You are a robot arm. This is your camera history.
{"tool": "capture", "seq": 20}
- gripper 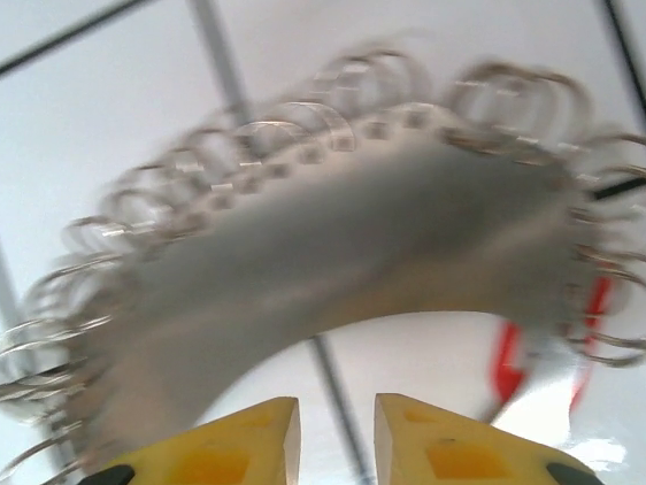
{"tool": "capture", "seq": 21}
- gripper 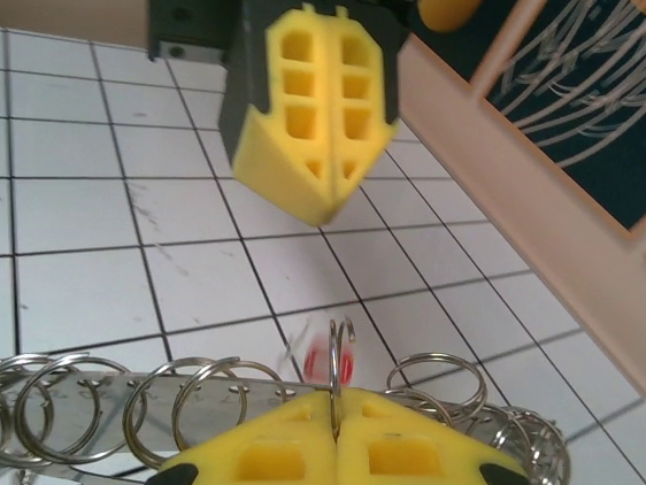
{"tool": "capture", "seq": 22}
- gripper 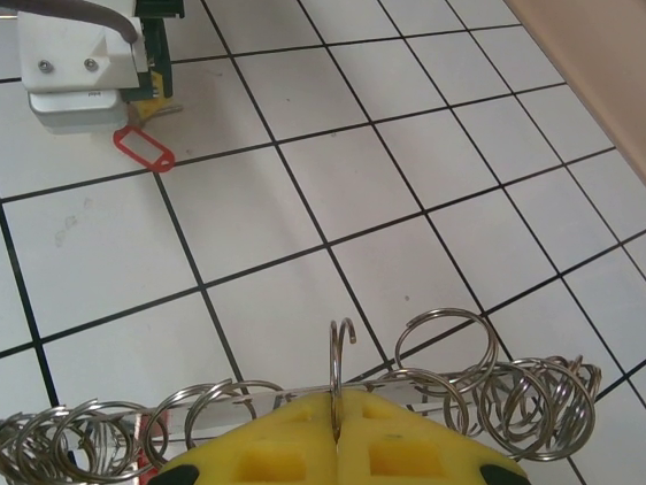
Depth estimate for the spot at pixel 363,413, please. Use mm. 80 mm
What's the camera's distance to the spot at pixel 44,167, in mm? 312 mm
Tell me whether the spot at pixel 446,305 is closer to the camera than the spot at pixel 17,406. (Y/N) N
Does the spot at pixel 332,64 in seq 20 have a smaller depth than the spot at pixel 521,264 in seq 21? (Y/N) Y
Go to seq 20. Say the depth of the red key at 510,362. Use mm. 121 mm
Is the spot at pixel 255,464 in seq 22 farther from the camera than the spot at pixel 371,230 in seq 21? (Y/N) N
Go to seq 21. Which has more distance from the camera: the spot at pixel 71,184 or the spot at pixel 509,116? The spot at pixel 509,116
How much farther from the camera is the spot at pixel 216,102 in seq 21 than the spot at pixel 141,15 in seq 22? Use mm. 399 mm
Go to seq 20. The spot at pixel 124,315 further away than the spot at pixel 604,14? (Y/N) Y
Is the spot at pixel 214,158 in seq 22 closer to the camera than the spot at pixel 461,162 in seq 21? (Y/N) Y
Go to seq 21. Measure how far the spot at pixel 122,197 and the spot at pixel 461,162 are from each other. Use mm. 551 mm
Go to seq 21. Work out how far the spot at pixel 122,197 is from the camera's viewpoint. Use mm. 462 mm
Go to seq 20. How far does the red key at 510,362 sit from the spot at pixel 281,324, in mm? 65 mm
